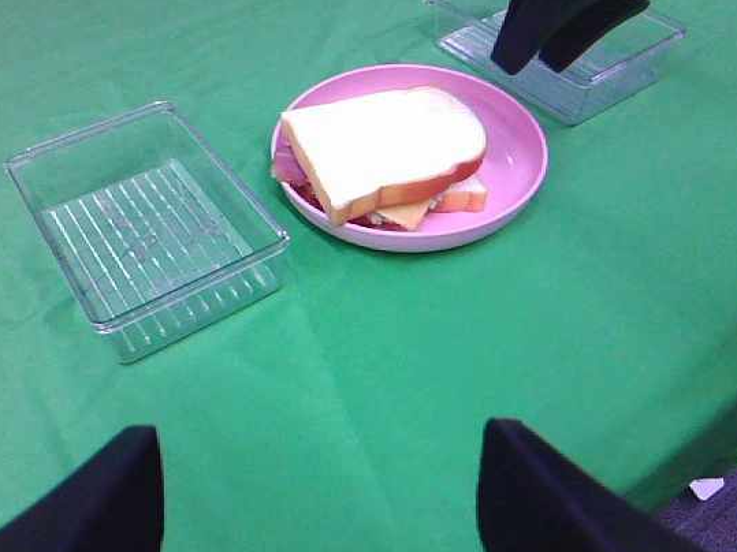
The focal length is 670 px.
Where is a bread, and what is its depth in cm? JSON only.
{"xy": [389, 148], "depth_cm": 48.8}
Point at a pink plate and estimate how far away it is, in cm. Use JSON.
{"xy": [516, 164], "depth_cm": 53.5}
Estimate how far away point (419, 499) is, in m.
0.37
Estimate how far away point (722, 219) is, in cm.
50.4
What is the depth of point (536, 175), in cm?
50.3
